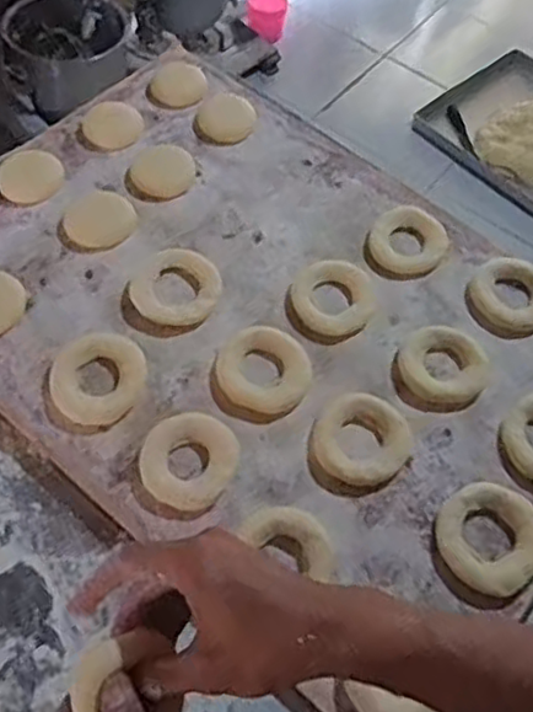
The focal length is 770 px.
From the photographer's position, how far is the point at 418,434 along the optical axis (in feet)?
2.07

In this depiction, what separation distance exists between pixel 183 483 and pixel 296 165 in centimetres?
34.7

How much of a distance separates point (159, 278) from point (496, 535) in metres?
0.35

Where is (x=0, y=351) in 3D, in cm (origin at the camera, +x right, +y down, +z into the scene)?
(-21.9, -0.5, 63.6)

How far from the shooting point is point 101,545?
23.09 inches

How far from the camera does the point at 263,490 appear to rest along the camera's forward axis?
23.85 inches

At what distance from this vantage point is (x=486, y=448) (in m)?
0.63

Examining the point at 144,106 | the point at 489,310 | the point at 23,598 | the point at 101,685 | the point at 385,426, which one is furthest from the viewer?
the point at 144,106

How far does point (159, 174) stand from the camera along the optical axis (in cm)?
73.6

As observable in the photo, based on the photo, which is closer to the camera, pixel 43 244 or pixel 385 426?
pixel 385 426

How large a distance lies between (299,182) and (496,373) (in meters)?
0.27

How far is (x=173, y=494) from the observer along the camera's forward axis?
0.59 metres

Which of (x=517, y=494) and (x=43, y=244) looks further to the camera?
(x=43, y=244)

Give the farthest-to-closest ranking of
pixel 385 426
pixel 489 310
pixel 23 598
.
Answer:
pixel 489 310
pixel 385 426
pixel 23 598

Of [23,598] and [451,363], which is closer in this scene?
[23,598]

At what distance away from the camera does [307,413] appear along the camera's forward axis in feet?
2.06

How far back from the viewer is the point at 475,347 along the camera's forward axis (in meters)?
0.67

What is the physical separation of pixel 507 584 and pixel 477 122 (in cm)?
176.7

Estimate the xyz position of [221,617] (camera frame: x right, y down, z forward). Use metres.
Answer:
(-0.023, 0.131, 0.409)

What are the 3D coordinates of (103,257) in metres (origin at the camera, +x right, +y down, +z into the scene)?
(-0.147, -0.090, 0.688)

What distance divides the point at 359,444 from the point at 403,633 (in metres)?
0.22

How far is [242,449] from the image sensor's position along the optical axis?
615mm

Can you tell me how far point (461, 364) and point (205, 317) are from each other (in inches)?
8.74
